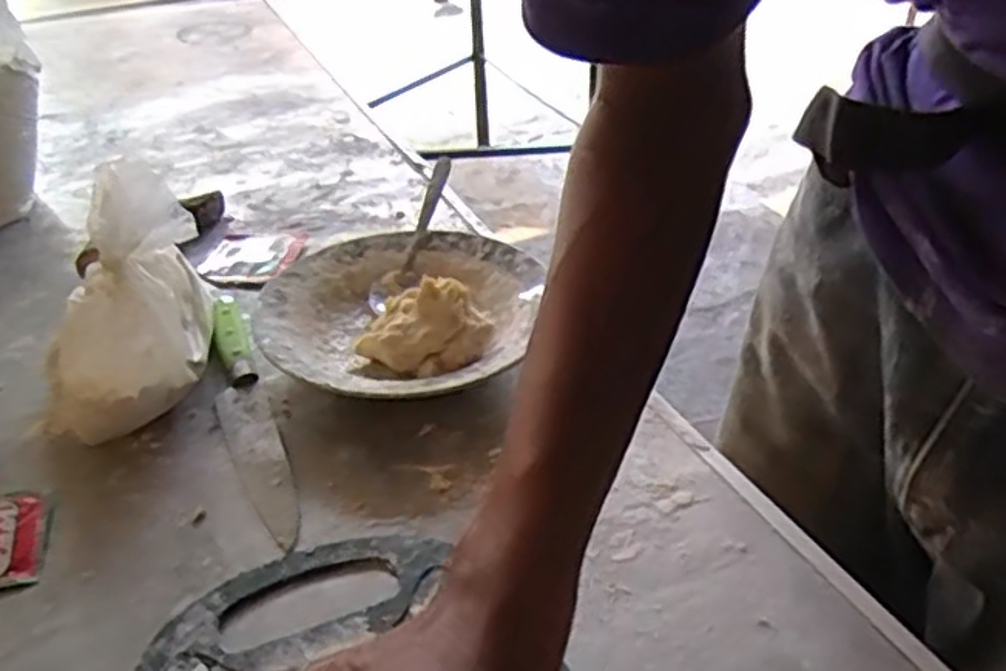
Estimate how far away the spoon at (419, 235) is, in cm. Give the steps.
Edge pixels: (451, 160), (373, 314)
Physical span across the line of sight ≈ 13.6 cm
Span in the image = √((451 − 373)² + (314 − 160)²) = 173 px
Focal length ≈ 880 px
Distance = focal length × physical span ÷ span in the image = 880 × 13.6 ÷ 173 = 69.2 cm
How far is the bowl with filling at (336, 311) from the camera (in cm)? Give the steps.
Edge pixels: (251, 313), (535, 313)
Physical span across the line of sight ≈ 19.5 cm
Span in the image = 535 − 251 = 284 px
Distance = focal length × physical span ÷ span in the image = 880 × 19.5 ÷ 284 = 60.4 cm
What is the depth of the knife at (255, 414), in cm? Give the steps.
Edge pixels: (220, 334), (287, 551)
Physical span across the line of sight ≈ 14.4 cm
Span in the image = √((287 − 220)² + (551 − 334)²) = 227 px
Distance = focal length × physical span ÷ span in the image = 880 × 14.4 ÷ 227 = 55.8 cm
